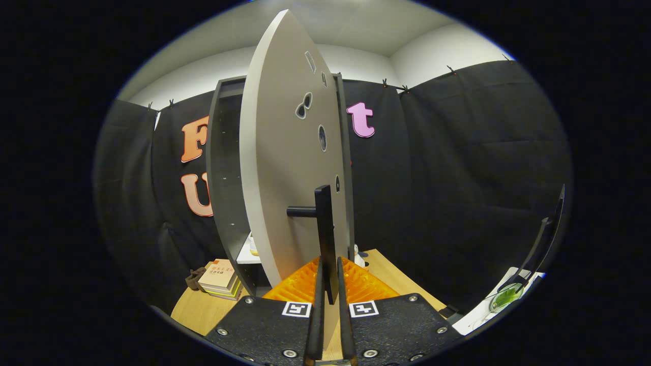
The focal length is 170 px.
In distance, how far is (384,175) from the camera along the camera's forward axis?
1012 millimetres

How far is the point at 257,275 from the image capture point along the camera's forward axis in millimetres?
548

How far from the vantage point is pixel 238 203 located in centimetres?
55.2

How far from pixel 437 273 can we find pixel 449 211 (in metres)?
0.52

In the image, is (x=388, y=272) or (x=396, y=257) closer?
(x=388, y=272)

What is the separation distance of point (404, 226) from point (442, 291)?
0.67 metres

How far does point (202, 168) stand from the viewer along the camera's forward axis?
72.9 cm

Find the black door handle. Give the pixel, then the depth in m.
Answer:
(324, 223), 0.119 m

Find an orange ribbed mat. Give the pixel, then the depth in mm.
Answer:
(366,282), 94 mm

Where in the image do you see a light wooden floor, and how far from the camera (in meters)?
[394,277], 0.640 meters

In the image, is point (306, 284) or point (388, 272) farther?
point (388, 272)

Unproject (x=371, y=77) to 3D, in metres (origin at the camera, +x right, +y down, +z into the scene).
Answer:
(0.324, -1.012, 0.992)

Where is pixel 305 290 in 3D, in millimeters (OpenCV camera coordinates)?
(-16, 74, 87)

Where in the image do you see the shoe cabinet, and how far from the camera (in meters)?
(227, 178), 0.456 meters

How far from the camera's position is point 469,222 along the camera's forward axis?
0.68m

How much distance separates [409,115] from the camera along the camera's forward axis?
100.8 cm

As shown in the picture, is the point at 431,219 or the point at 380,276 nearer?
the point at 380,276

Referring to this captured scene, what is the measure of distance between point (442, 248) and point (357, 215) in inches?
25.06

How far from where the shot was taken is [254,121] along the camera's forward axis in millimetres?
97

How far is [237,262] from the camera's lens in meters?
0.40

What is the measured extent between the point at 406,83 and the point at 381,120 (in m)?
0.58

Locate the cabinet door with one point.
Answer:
(284, 168)
